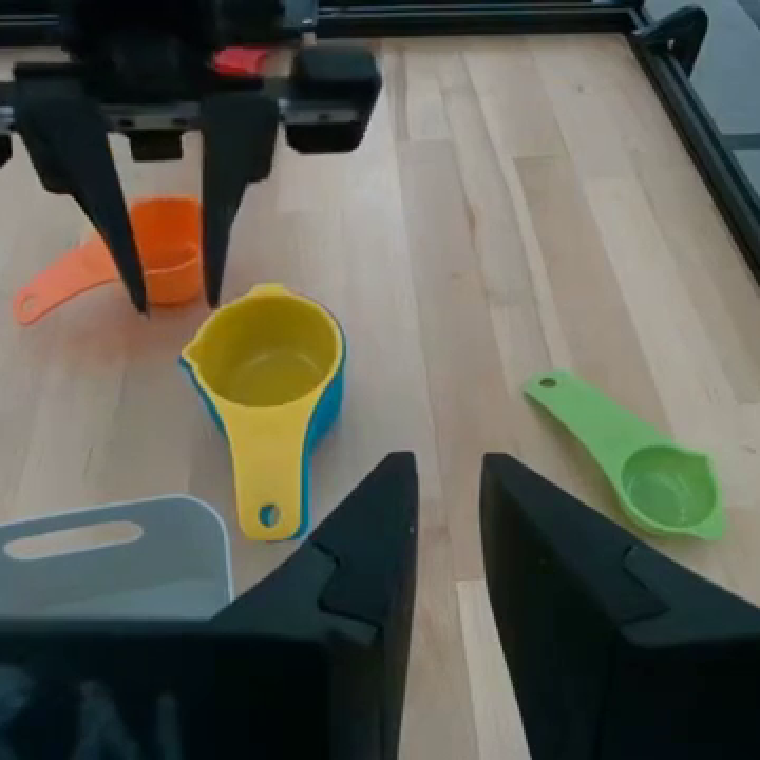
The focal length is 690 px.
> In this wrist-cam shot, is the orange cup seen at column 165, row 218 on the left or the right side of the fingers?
left
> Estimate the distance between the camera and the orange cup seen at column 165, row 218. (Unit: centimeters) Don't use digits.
forty-six centimetres
